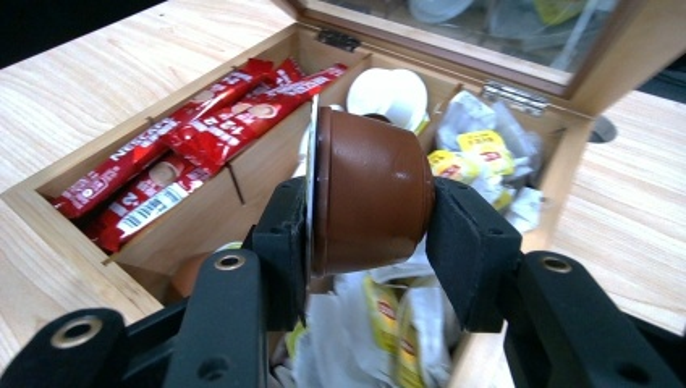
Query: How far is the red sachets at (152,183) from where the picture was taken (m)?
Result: 0.201
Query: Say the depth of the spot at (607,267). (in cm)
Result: 22.4
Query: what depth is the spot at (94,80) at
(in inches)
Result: 14.6
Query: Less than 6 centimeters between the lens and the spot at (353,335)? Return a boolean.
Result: False
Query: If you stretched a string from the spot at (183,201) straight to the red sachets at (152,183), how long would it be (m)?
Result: 0.045
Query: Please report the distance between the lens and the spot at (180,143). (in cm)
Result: 19.0
